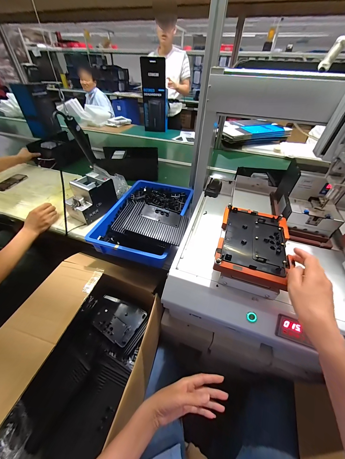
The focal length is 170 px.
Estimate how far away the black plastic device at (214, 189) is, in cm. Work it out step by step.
Edges: (216, 178), (210, 197)
Real span ≈ 7.7 cm
Span in pixels = √((216 - 210)² + (197 - 178)²) = 20 px
Distance = focal length × real span / span in pixels = 170 × 7.7 / 20 = 65.5 cm
